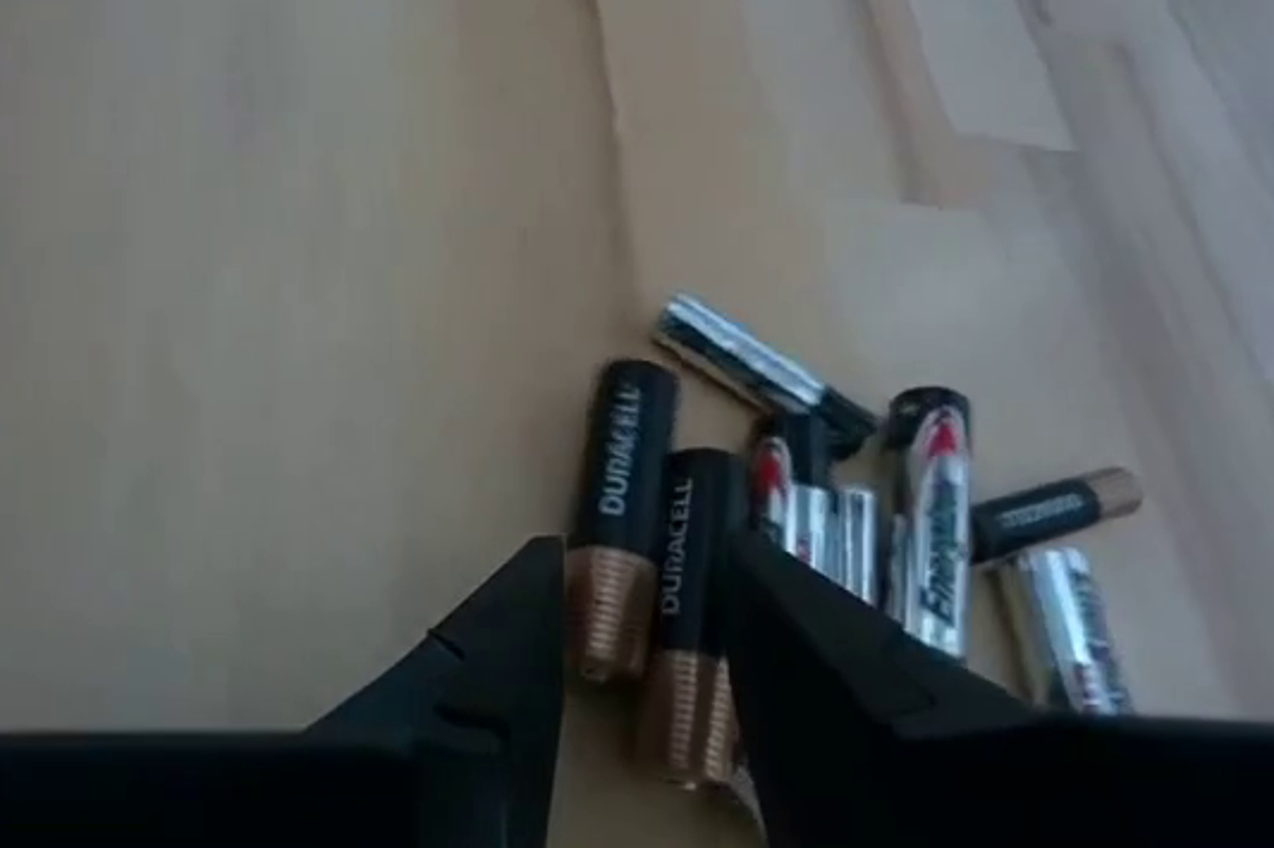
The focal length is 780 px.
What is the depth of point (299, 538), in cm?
11.2
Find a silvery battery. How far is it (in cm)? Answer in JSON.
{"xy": [1050, 591], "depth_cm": 13.5}
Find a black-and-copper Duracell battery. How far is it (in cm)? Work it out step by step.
Location: (613, 538)
Edges: (599, 682), (635, 362)
Size in pixels = √((635 - 599)² + (682 - 362)²) = 322 px
Physical size ≈ 5.0 cm
Distance = focal length · physical size / size in pixels = 780 · 5.0 / 322 = 12.1 cm
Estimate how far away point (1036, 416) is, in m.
0.16
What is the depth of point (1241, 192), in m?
0.22
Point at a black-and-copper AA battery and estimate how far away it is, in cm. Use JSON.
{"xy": [1055, 509], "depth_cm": 14.3}
